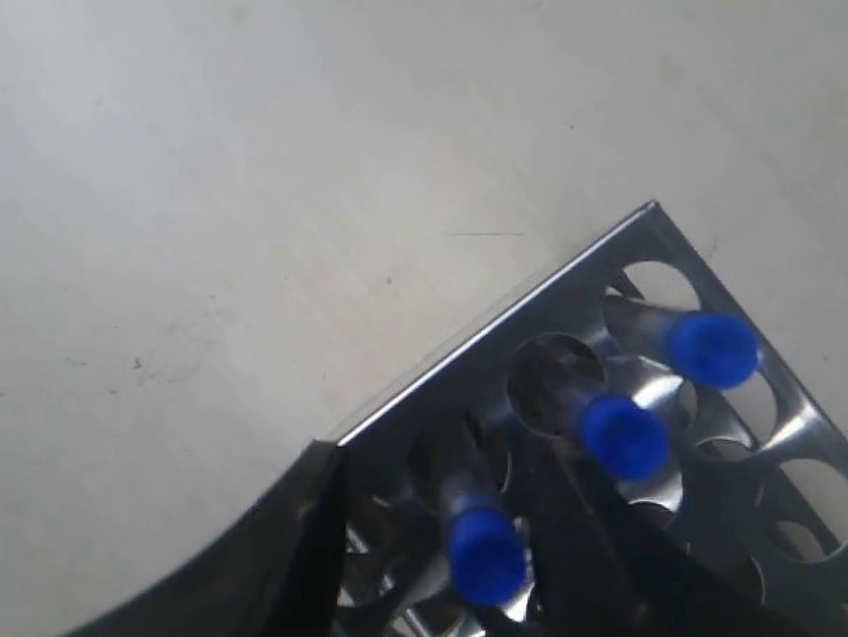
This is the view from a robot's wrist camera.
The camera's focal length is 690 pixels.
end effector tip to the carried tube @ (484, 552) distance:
0.02 meters
